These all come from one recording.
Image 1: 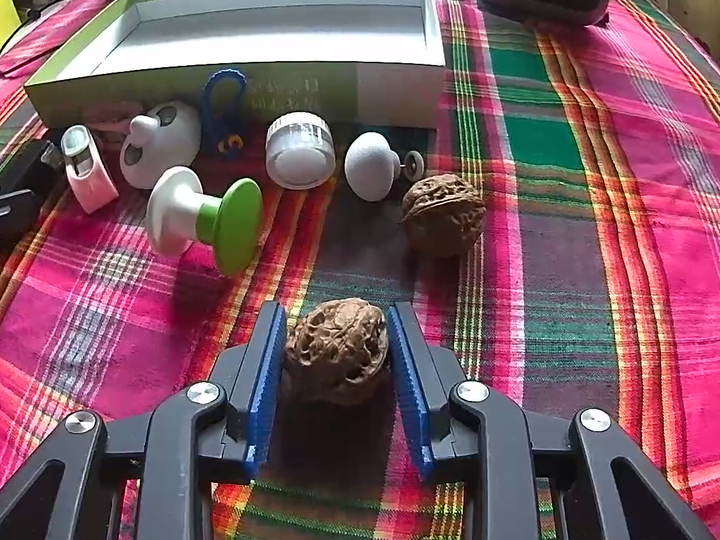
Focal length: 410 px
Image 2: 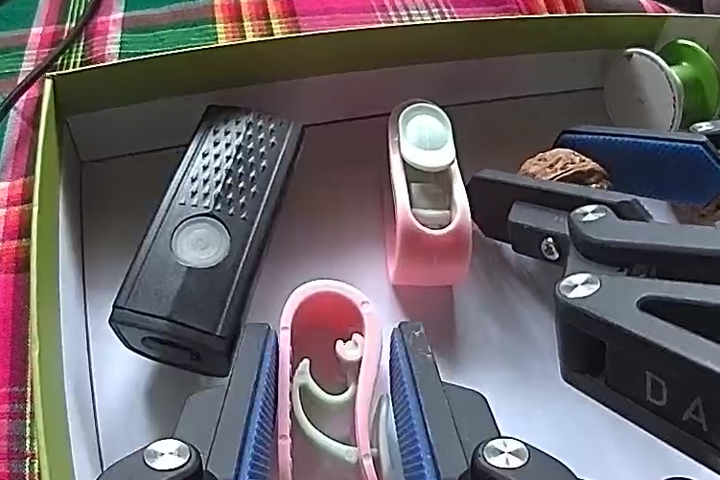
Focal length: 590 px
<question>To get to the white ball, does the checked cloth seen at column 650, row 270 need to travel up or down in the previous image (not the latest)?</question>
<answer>up</answer>
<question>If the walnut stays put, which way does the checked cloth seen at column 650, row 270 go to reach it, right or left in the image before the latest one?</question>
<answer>left</answer>
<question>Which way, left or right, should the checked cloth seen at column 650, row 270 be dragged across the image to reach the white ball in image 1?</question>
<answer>left</answer>
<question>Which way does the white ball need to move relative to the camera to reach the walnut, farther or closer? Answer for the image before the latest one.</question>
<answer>closer</answer>
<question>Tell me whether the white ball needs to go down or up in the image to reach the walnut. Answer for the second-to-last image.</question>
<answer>down</answer>
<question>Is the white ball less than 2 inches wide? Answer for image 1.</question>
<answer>yes</answer>
